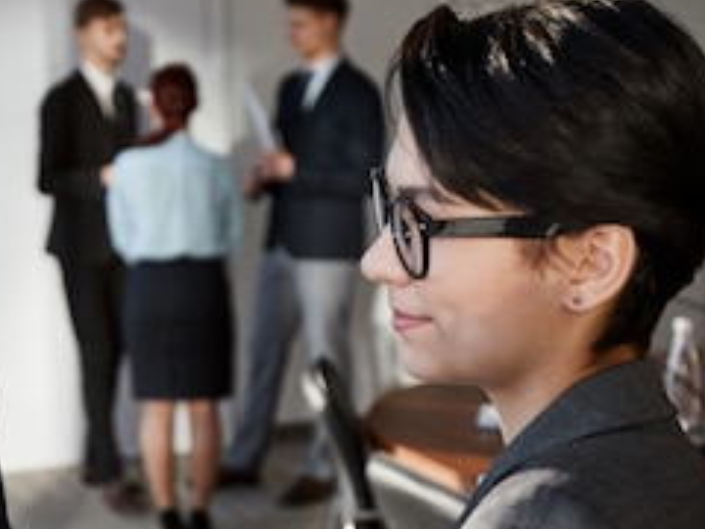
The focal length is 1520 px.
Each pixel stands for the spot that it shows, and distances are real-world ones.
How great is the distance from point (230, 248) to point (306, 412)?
1851 mm

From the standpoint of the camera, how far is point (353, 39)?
715 cm

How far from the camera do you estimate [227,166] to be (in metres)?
5.52

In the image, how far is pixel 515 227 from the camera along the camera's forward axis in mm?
1158

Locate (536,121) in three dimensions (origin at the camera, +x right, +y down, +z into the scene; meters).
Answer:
(0.13, -0.10, 1.14)

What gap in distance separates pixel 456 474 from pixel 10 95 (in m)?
3.49

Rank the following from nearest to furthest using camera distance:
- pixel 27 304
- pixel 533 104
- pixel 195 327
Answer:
pixel 533 104, pixel 195 327, pixel 27 304

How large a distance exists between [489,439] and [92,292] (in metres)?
2.64

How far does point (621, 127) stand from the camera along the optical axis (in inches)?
44.6

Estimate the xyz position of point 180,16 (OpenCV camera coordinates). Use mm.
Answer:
(-767, -1101, 6820)

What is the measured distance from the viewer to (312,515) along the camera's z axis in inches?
239

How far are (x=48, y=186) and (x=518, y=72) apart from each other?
5.26m

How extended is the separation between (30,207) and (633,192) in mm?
5647

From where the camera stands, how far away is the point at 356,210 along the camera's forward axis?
6.14 metres

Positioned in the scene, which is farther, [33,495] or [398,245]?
[33,495]

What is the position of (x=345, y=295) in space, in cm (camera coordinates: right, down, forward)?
(-3, 13, 626)

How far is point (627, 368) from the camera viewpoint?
1.19 metres

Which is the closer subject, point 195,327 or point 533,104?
point 533,104

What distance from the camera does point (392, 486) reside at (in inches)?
131

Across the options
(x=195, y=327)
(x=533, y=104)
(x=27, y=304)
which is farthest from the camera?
(x=27, y=304)

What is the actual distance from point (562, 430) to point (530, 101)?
24cm

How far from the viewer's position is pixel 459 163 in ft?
3.82
